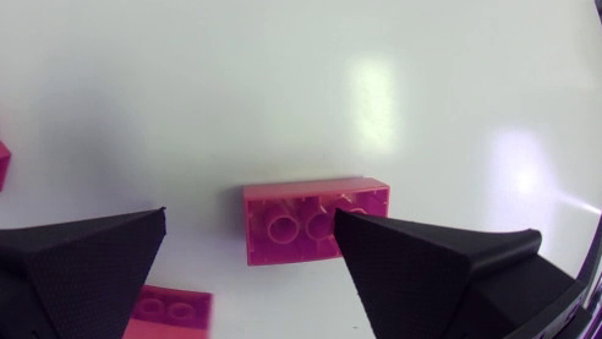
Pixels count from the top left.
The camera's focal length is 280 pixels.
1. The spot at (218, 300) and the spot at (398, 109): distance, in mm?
139 mm
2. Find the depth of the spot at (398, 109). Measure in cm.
13.6 cm
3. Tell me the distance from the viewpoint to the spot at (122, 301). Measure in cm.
6.8 cm
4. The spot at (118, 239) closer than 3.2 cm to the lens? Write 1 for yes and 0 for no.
0
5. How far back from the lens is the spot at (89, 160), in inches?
4.3 in
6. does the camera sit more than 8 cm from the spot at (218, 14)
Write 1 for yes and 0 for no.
1
